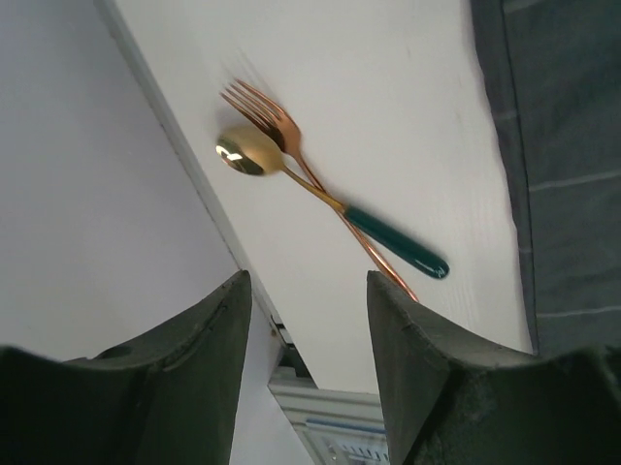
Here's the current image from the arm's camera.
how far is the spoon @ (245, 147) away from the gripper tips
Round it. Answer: 5 inches
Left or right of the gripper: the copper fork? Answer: left
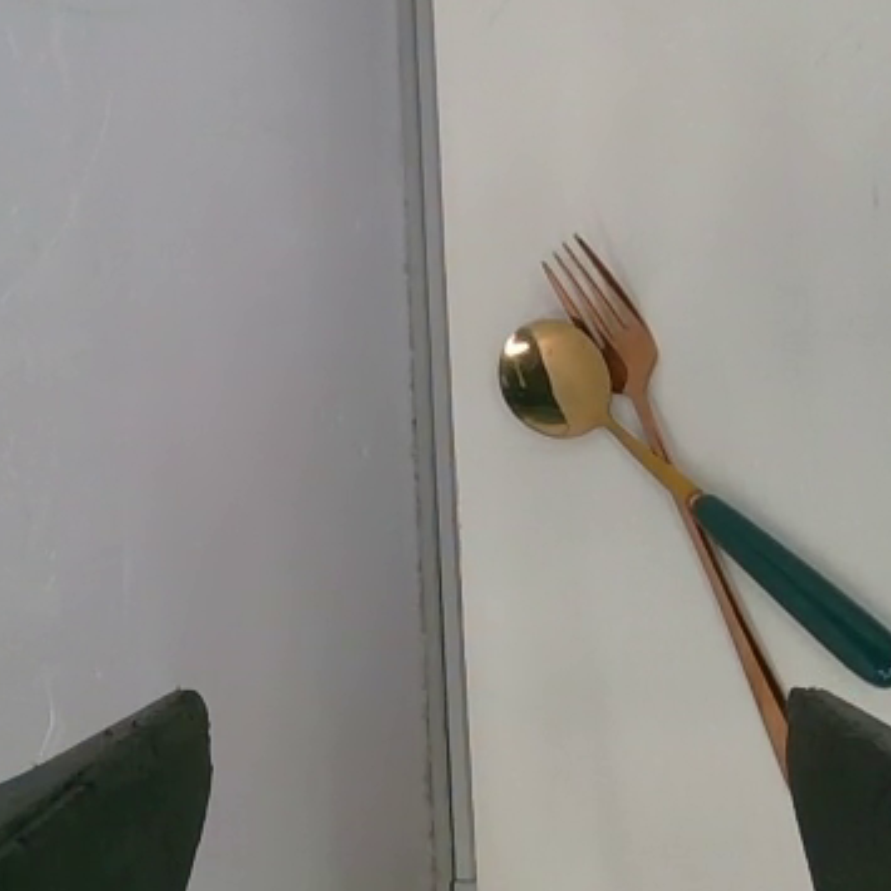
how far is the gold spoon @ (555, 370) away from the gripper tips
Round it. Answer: 9 inches
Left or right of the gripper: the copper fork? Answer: right
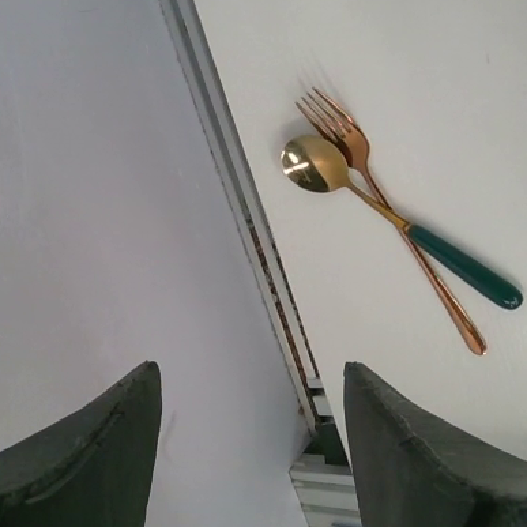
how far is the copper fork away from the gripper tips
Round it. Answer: 10 inches
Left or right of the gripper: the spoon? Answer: right
